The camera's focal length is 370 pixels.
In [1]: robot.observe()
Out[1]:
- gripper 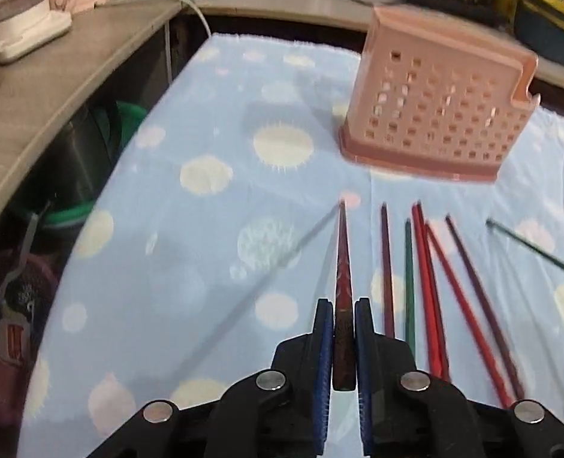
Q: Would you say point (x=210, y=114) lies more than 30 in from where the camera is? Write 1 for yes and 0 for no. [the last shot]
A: 0
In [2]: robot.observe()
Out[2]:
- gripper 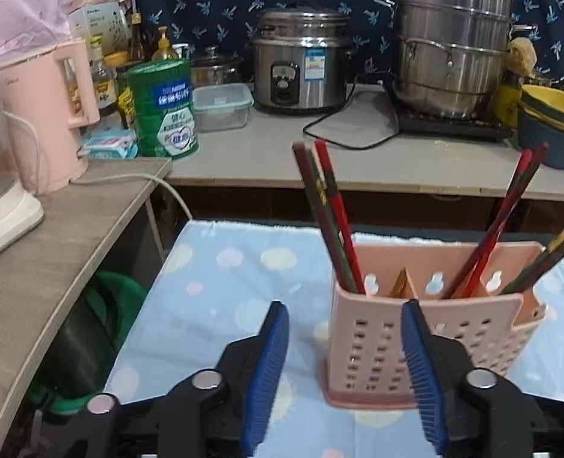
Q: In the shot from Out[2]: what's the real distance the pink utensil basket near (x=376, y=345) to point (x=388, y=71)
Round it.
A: 41 in
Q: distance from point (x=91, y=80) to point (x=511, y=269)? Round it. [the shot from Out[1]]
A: 19 in
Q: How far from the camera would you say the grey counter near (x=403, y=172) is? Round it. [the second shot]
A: 25 in
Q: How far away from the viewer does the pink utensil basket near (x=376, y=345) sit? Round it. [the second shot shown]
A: 10 in
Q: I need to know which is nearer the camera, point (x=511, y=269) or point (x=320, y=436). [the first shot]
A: Point (x=320, y=436)
